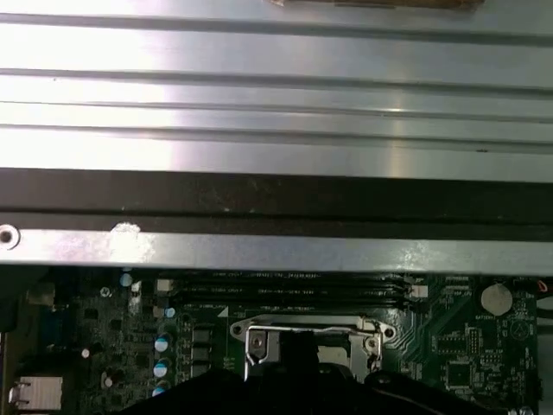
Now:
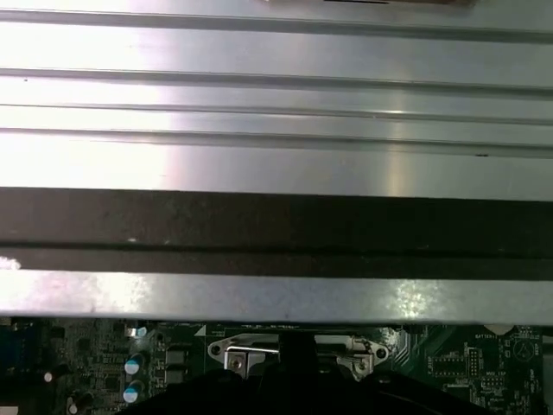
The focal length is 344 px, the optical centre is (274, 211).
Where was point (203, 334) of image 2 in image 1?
[225, 315]
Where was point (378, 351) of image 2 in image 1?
[386, 330]
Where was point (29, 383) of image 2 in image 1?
[67, 359]
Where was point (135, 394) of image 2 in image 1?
[164, 369]
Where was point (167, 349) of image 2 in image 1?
[193, 329]
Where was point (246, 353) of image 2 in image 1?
[266, 332]
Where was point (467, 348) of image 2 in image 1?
[468, 328]
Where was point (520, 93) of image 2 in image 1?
[518, 93]
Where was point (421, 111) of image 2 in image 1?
[425, 110]
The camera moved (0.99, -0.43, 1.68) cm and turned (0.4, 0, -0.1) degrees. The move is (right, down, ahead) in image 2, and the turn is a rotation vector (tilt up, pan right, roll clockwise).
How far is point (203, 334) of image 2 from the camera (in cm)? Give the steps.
Match in image 1: (225, 315)
Lens distortion: small
Without the rotation = (225, 315) rotated by (-0.4, 0, 0.1) degrees = (225, 318)
Disparity in x = 225 - 203 = 22 px
Pixels from centre = 225 - 274 = -49 px
Depth = (focal length × move right - pixels from centre × move ahead) / disparity = (344 × 0.99 - (-49) × 1.68) / 22 = (340.56 - (-82.32)) / 22 = 422.88 / 22 = 19.2 cm
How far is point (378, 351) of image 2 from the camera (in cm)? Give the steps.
Match in image 1: (386, 330)
Lens distortion: small
Without the rotation = (386, 330) rotated by (-0.4, 0, 0.1) degrees = (386, 333)
Disparity in y = 333 - 351 = -18 px
Pixels from centre = 333 - 211 = 122 px
Depth = (focal length × move down - pixels from centre × move ahead) / disparity = (344 × (-0.43) - 122 × 1.68) / (-18) = (-147.92 - 204.96) / (-18) = -352.88 / (-18) = 19.6 cm
